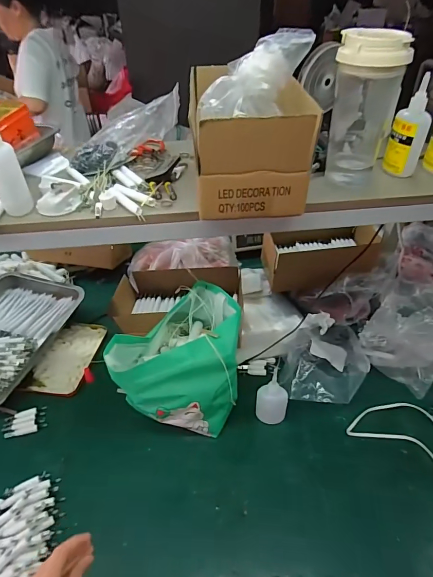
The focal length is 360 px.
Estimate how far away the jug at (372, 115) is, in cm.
51.6
